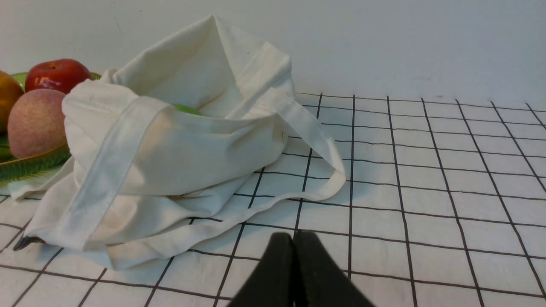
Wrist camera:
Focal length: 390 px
- camera range to point (347, 126) (cm): 51.0
- point (360, 74) depth from viewpoint (cm): 57.5
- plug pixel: not in view
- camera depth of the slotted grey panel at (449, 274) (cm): not in the image
- camera-to-bag at (171, 144) distance (cm): 32.8
